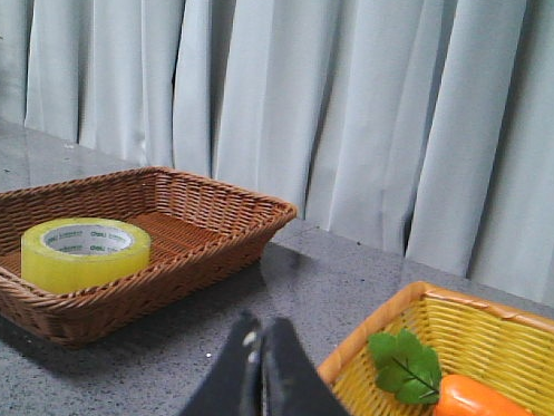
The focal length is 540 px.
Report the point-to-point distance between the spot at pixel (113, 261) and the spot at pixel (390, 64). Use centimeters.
40.3cm
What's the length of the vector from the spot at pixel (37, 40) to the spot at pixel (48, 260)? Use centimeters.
78.2cm
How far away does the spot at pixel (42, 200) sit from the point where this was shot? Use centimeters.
59.2cm
